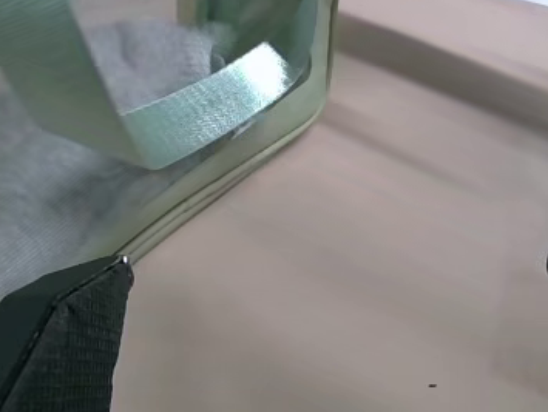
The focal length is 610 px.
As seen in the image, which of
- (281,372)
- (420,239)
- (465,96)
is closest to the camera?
(281,372)

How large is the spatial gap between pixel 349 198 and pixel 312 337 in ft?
0.31

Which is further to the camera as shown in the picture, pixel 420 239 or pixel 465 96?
pixel 465 96

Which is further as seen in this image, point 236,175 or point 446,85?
point 446,85

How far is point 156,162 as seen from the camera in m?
0.21

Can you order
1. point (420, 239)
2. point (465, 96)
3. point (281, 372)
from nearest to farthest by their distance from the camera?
point (281, 372) < point (420, 239) < point (465, 96)

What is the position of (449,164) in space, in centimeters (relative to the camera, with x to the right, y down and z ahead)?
(10.0, -2.4, 34.2)

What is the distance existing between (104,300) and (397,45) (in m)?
0.41

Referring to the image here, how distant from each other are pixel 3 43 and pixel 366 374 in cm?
16.0

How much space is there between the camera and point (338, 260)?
10.62 inches

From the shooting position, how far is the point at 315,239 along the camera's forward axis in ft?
0.91

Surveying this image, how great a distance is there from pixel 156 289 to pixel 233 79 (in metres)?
0.09

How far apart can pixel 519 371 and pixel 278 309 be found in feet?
0.32

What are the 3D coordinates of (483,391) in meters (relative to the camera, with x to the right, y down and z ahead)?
(0.079, 0.070, 0.222)

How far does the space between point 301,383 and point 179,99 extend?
0.11m

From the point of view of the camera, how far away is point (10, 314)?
75 millimetres

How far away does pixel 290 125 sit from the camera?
1.097 feet

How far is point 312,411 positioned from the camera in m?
0.21

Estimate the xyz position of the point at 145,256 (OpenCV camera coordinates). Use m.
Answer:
(-0.054, 0.022, 0.257)

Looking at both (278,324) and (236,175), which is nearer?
(278,324)

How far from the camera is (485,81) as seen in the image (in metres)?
0.43

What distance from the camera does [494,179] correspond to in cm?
33.5

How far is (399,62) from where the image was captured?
1.430 ft
